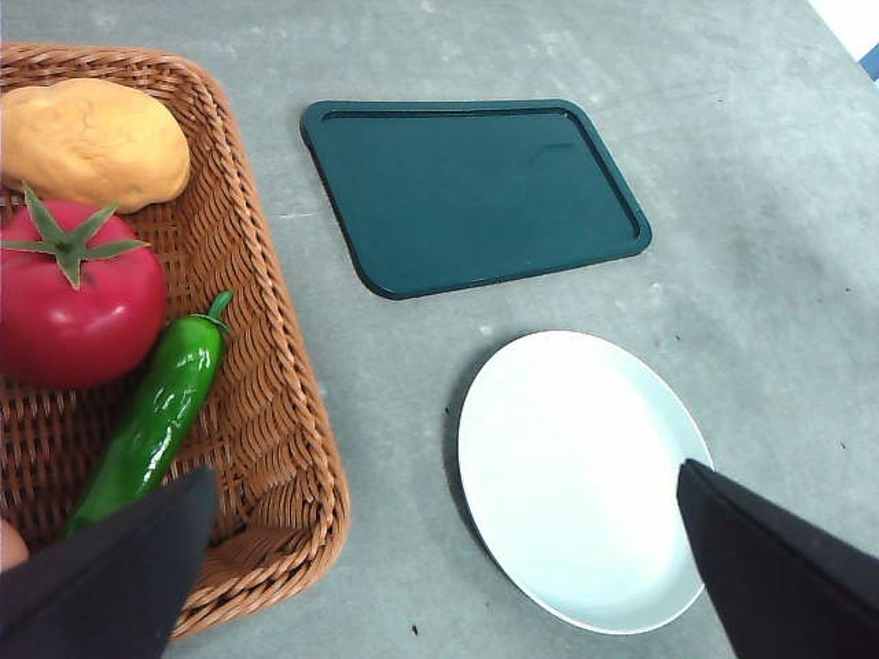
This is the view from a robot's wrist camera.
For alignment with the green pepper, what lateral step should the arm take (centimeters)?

left: 13.0

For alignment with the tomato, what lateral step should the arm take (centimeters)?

left: 14.9

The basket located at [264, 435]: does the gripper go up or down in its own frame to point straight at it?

down

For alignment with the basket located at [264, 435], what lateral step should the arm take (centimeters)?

left: 9.0

